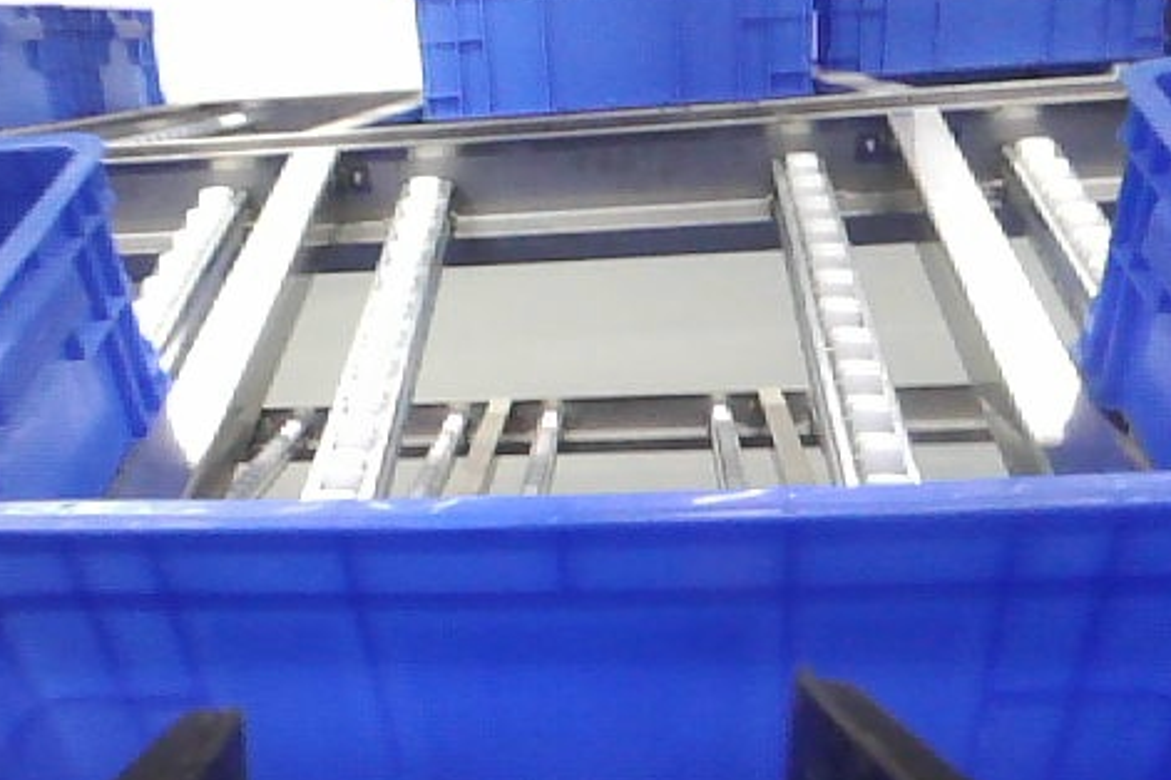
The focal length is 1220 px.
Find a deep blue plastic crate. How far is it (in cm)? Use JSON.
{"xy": [682, 21], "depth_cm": 133.3}
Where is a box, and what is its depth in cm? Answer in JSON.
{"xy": [560, 671], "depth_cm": 41.3}
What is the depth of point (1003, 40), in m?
1.603
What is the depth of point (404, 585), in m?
0.395
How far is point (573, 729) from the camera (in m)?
0.430
